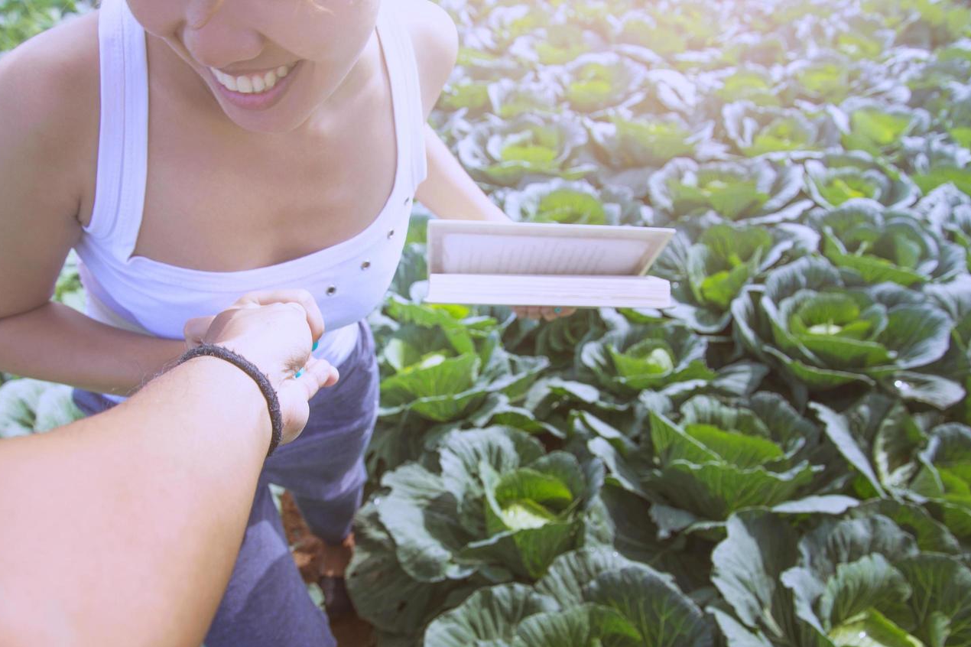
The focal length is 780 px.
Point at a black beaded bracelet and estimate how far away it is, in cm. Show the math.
Position in the image: (251, 374)
Edge pixels: (207, 343), (282, 437)
Size in the image = sqrt((282 - 207)^2 + (437 - 343)^2) = 120 px
True size: about 5.9 cm
Depth = focal length * true size / size in the image = 780 * 5.9 / 120 = 38.4 cm
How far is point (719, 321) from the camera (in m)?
1.391
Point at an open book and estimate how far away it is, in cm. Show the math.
Position in the image: (545, 264)
Edge pixels: (428, 259), (668, 284)
Size in the image = sqrt((668 - 428)^2 + (284 - 259)^2) = 241 px
True size: about 21.5 cm
Depth = focal length * true size / size in the image = 780 * 21.5 / 241 = 69.6 cm
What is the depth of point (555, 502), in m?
1.028
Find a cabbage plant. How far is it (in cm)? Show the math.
Position in the image: (468, 523)
Edge pixels: (349, 586), (595, 463)
Size in the image = sqrt((595 - 349)^2 + (586 - 463)^2) = 275 px
True size: about 36.1 cm
Depth = focal length * true size / size in the image = 780 * 36.1 / 275 = 102.4 cm
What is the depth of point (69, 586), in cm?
27.5
